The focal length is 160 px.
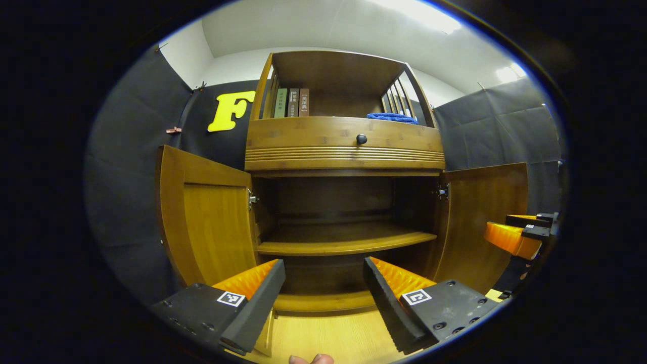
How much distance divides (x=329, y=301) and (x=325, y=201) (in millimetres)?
486

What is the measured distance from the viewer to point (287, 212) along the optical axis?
2.313 ft

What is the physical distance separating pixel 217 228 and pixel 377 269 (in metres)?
0.21

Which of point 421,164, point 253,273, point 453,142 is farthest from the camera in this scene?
point 453,142

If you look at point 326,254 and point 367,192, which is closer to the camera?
point 326,254

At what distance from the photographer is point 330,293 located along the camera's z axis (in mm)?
506

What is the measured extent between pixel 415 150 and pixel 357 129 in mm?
171

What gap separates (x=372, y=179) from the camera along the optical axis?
0.75 meters

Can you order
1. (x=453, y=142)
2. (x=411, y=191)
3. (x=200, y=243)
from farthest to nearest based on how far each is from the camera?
(x=453, y=142) → (x=411, y=191) → (x=200, y=243)

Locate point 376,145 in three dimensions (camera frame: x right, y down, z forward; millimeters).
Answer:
(134, -110, 371)

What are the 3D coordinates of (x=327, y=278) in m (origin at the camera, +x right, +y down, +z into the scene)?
(0.024, 0.492, 0.634)

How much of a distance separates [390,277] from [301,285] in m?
0.65

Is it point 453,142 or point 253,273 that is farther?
point 453,142

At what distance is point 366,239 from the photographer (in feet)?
1.50

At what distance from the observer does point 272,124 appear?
367 mm

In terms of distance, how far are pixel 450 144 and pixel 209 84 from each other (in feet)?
6.34

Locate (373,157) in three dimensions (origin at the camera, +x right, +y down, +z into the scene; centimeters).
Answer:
(12.3, -7.4, 36.9)

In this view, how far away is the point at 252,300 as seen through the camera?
0.07 meters

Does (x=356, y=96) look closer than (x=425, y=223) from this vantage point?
No

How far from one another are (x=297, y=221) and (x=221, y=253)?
52.7cm

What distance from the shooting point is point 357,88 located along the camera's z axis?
702 millimetres

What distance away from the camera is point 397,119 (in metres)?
0.45

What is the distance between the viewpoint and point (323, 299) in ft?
1.54
